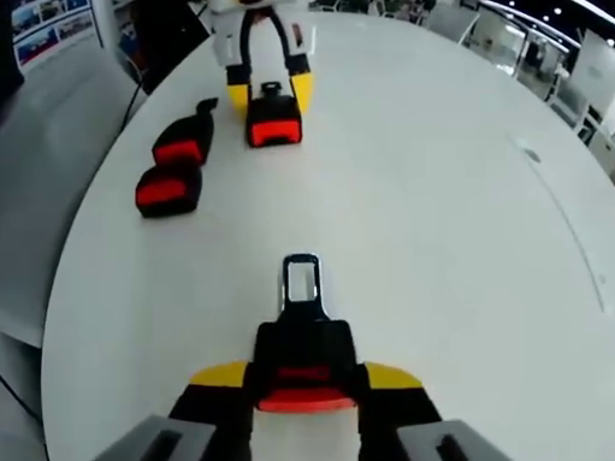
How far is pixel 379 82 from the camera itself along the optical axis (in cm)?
34.4

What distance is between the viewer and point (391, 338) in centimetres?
13.4

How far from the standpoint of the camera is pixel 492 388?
109mm

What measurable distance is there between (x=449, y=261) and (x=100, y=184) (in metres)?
0.351

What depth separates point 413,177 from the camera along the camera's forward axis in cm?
21.2

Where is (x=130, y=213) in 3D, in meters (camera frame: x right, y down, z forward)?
(-0.159, -0.019, 0.190)

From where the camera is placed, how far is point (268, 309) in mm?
144

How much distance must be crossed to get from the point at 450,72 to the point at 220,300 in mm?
651

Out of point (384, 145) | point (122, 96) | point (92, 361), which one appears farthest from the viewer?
point (122, 96)

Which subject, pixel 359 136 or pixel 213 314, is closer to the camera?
pixel 213 314

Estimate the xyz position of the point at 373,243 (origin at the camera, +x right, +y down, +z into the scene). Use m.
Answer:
(0.046, 0.009, 0.172)

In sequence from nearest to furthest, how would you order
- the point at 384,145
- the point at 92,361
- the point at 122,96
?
the point at 92,361 < the point at 384,145 < the point at 122,96

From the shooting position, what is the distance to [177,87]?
36.1cm

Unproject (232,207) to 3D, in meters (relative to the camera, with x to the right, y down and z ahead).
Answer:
(-0.057, -0.018, 0.190)

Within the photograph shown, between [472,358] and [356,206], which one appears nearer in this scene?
[472,358]

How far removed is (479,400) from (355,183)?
0.614 ft

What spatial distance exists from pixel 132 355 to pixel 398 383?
0.513 ft

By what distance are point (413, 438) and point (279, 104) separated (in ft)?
0.876

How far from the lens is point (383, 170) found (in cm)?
21.6

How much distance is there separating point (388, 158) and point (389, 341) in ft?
0.540

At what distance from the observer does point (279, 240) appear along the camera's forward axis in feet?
0.568

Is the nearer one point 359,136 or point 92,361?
point 92,361

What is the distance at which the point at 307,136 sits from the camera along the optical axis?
0.244 m
